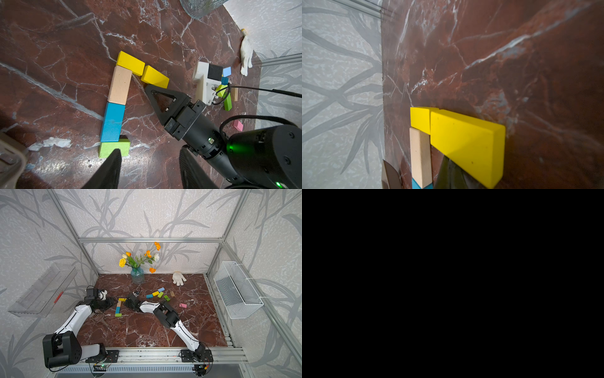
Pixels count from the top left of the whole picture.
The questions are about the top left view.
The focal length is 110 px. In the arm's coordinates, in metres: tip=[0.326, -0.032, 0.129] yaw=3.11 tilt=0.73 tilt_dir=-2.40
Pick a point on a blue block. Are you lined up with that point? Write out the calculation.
Blue block: pixel (112, 121)
Spot straight below the gripper: (118, 126)
Gap right in the image ≈ -0.009 m
Gap up in the image ≈ 0.009 m
Image right, in the arm's axes = (cos(yaw), sin(yaw)) = (cos(3.11), sin(3.11)) = (-1.000, 0.032)
Image up, in the arm's axes = (-sin(yaw), cos(yaw)) = (-0.032, -1.000)
Move = gap right × image right + gap up × image up = -0.009 × (-1.000, 0.032) + 0.009 × (-0.032, -1.000) = (0.009, -0.009) m
Goal = tip + move = (0.326, -0.032) + (0.009, -0.009) = (0.335, -0.041) m
Distance to move = √(0.009² + (-0.009)²) = 0.013 m
Lined up (within 0.02 m)? 0.013 < 0.02, so yes
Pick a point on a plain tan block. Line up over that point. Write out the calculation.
Plain tan block: pixel (119, 85)
Spot straight below the gripper: (118, 126)
Gap right in the image ≈ 0.003 m
Gap up in the image ≈ 0.065 m
Image right, in the arm's axes = (cos(yaw), sin(yaw)) = (cos(3.11), sin(3.11)) = (-1.000, 0.032)
Image up, in the arm's axes = (-sin(yaw), cos(yaw)) = (-0.032, -1.000)
Move = gap right × image right + gap up × image up = 0.003 × (-1.000, 0.032) + 0.065 × (-0.032, -1.000) = (-0.005, -0.065) m
Goal = tip + move = (0.326, -0.032) + (-0.005, -0.065) = (0.321, -0.097) m
Distance to move = √((-0.005)² + (-0.065)²) = 0.065 m
Lined up to begin with (within 0.02 m)? 0.065 ≥ 0.02, so no
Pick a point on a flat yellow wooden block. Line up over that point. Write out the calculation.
Flat yellow wooden block: pixel (154, 76)
Spot straight below the gripper: (118, 126)
Gap right in the image ≈ 0.073 m
Gap up in the image ≈ 0.086 m
Image right, in the arm's axes = (cos(yaw), sin(yaw)) = (cos(3.11), sin(3.11)) = (-1.000, 0.032)
Image up, in the arm's axes = (-sin(yaw), cos(yaw)) = (-0.032, -1.000)
Move = gap right × image right + gap up × image up = 0.073 × (-1.000, 0.032) + 0.086 × (-0.032, -1.000) = (-0.076, -0.084) m
Goal = tip + move = (0.326, -0.032) + (-0.076, -0.084) = (0.250, -0.116) m
Distance to move = √((-0.076)² + (-0.084)²) = 0.113 m
Lined up to begin with (within 0.02 m)? 0.113 ≥ 0.02, so no
